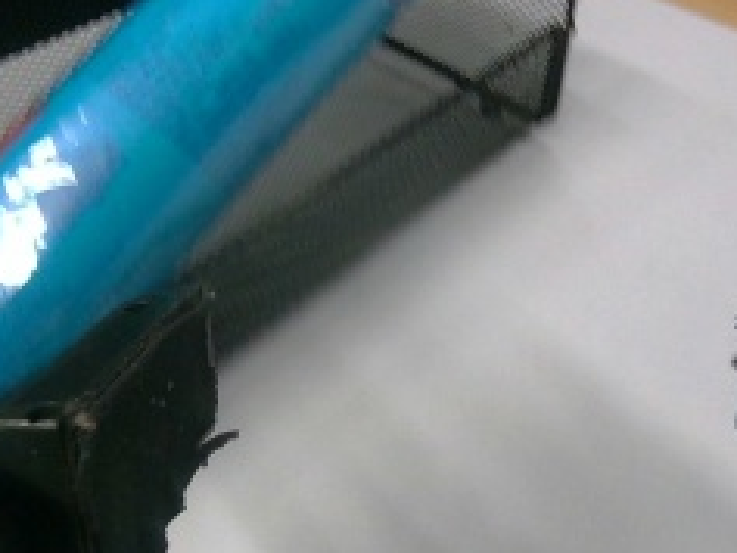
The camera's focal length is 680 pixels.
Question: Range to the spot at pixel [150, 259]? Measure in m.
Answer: Depth: 0.193 m.

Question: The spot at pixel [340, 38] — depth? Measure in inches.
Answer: I'd estimate 8.1 in.

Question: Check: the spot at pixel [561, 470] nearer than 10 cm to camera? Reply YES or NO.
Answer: NO

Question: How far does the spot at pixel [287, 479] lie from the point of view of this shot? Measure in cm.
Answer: 21.5 cm from the camera.

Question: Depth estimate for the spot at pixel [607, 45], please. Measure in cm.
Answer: It's 35.6 cm away.

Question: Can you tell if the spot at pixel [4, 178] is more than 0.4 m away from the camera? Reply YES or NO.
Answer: NO

